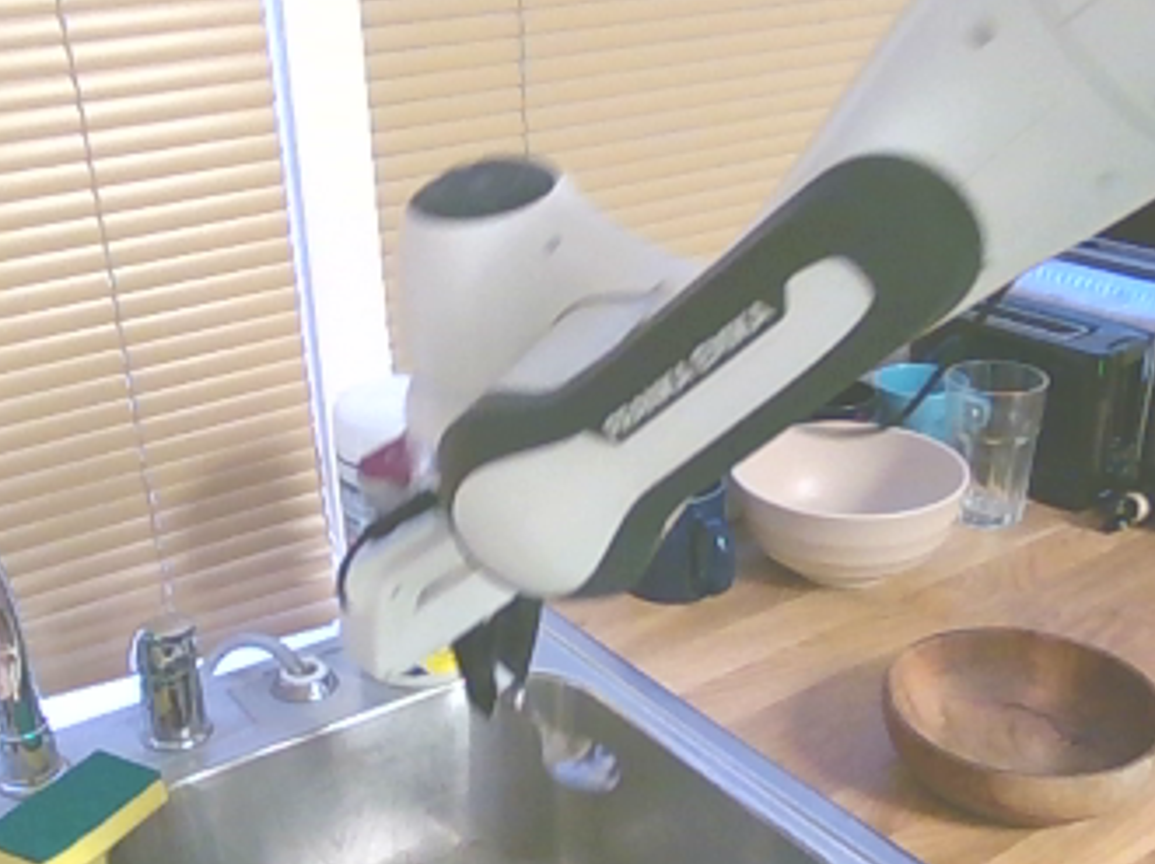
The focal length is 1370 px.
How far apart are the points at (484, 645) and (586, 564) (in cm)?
25.1
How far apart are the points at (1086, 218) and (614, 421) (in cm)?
17.5
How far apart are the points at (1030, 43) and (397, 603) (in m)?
0.403
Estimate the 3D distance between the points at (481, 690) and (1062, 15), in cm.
53.3
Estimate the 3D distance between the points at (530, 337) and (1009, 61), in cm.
25.9
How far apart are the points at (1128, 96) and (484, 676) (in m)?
0.505
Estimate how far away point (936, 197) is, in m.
0.433
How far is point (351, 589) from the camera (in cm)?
69.3
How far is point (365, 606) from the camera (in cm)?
69.9
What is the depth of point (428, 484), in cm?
69.9
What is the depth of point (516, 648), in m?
0.818
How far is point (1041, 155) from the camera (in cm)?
43.0
